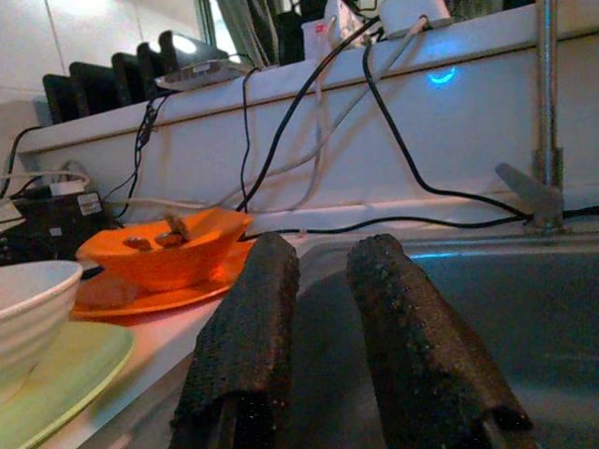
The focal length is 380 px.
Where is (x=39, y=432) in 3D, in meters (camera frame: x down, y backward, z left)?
(0.109, -0.193, 0.134)

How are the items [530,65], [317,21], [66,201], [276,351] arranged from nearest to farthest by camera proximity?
[276,351]
[530,65]
[317,21]
[66,201]

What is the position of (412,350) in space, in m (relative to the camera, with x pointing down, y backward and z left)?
(0.022, -0.062, -0.019)

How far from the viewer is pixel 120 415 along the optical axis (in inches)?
8.25

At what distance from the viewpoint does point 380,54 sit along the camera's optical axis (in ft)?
1.457

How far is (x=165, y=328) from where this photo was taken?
0.326 meters

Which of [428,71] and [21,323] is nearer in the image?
[21,323]

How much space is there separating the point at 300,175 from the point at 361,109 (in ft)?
0.413

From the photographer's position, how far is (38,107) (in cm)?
78.8

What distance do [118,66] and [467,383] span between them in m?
0.790

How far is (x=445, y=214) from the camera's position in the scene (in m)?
0.475

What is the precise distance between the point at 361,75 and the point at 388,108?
5.5cm

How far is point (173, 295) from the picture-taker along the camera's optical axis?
387 millimetres

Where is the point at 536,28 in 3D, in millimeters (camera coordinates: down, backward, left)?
(-206, -396, -254)

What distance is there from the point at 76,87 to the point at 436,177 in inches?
26.43

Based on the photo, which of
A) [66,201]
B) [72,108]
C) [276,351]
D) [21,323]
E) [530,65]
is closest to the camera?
[276,351]

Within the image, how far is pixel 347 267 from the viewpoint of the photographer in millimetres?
101

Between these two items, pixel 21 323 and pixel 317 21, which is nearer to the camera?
pixel 21 323

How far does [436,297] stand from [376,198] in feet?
1.502

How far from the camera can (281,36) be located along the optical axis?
0.566 meters

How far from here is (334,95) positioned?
49.8cm

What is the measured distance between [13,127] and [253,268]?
0.891 m

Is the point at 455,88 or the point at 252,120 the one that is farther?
the point at 252,120
